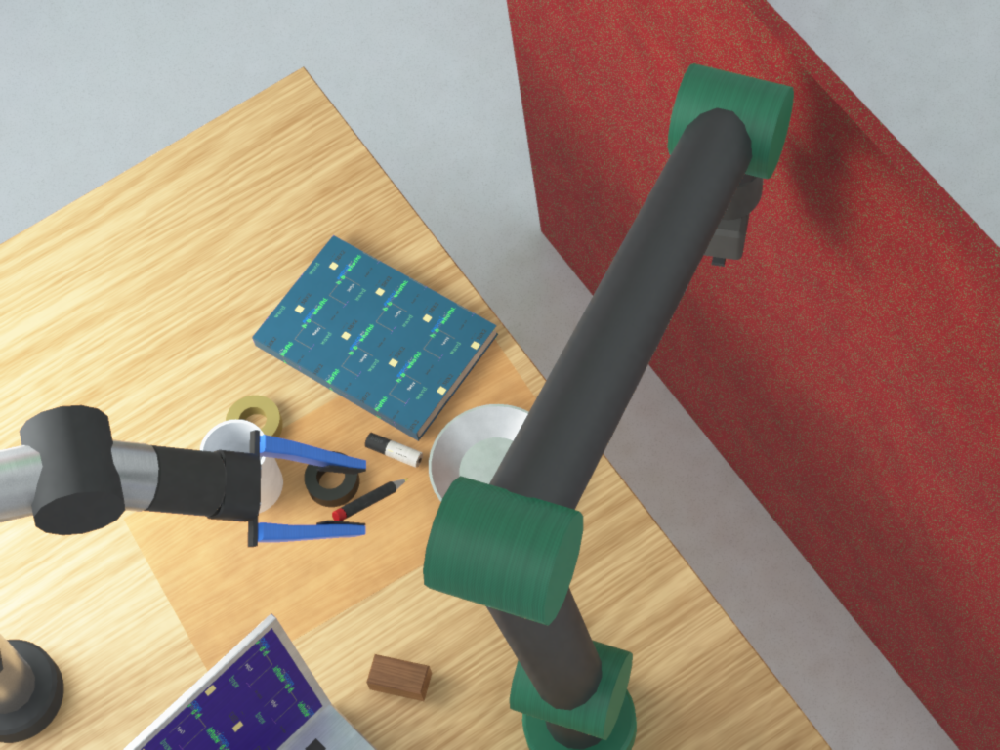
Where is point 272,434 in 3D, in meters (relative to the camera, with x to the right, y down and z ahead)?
(-0.256, 0.067, 2.299)

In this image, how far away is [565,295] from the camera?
10.447 feet

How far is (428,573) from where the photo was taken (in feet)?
5.008

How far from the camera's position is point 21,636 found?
2.237 meters

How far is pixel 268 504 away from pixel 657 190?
2.239ft

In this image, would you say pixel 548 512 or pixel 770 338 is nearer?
pixel 548 512

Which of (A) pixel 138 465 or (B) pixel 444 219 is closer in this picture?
(A) pixel 138 465

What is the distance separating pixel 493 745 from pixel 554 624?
502 mm

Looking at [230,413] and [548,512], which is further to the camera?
[230,413]

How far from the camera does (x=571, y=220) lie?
9.978ft

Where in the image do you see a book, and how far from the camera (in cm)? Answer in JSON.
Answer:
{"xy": [375, 337], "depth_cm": 234.1}

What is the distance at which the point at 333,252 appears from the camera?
2399 mm

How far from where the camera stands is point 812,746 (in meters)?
2.096

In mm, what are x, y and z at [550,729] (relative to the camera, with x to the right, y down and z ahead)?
(51, 360, 2070)

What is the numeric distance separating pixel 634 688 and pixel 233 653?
43.7 centimetres

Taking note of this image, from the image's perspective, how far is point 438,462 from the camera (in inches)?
89.15

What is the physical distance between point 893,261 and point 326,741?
76.8cm

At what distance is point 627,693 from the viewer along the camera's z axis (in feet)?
6.908
